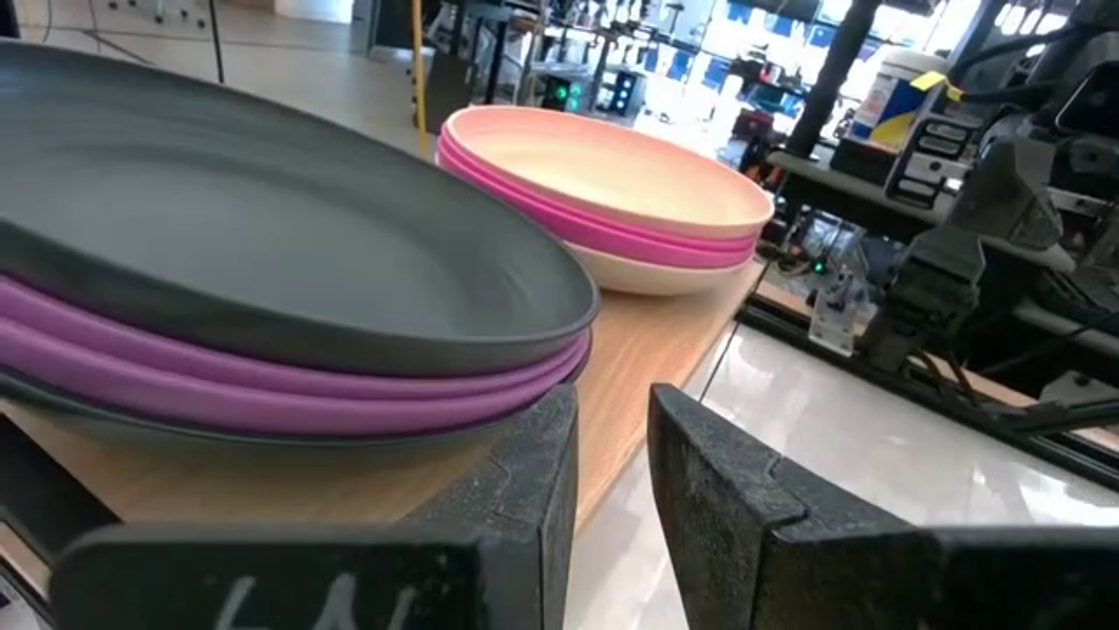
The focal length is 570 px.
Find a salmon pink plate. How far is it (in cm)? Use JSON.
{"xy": [595, 167], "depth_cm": 38.6}
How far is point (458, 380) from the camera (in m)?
0.15
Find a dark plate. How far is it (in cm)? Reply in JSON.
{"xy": [175, 434], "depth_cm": 11.6}
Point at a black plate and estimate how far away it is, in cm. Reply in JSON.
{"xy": [263, 228], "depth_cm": 21.8}
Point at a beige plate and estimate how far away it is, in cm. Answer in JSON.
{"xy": [656, 277], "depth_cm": 28.3}
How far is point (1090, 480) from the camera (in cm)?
57.0
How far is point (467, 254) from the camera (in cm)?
24.6
